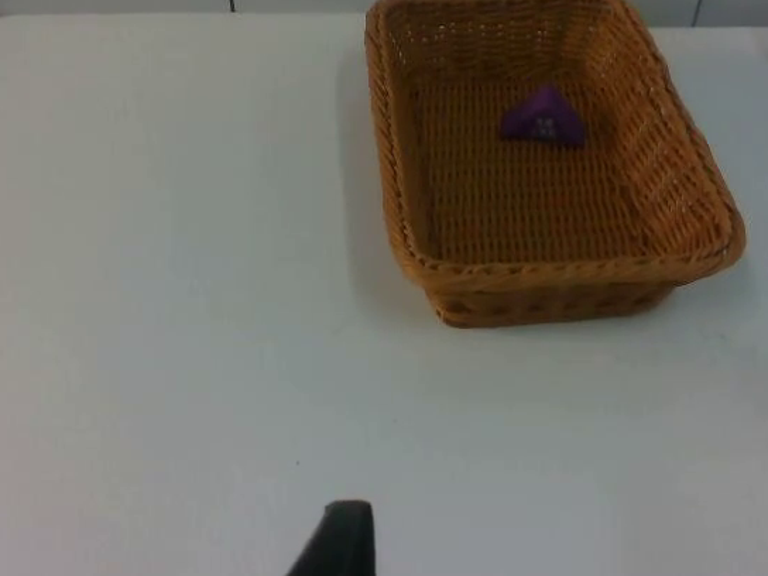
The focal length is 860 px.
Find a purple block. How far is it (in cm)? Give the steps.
Location: (542, 117)
Endpoints: (508, 110), (578, 118)
Apparent span = sqrt((578 - 508)**2 + (118 - 110)**2) = 70 px
Actual span ~ 5.1 cm
Distance = focal length * actual span / apparent span = 860 * 5.1 / 70 = 62.7 cm
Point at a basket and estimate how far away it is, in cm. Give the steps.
Location: (514, 230)
Endpoints: (381, 168), (698, 132)
Apparent span = sqrt((698 - 381)**2 + (168 - 132)**2) = 319 px
Actual span ~ 20.5 cm
Distance = focal length * actual span / apparent span = 860 * 20.5 / 319 = 55.3 cm
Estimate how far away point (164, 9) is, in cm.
78.1
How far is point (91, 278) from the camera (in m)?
0.556
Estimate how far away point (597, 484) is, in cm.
46.1
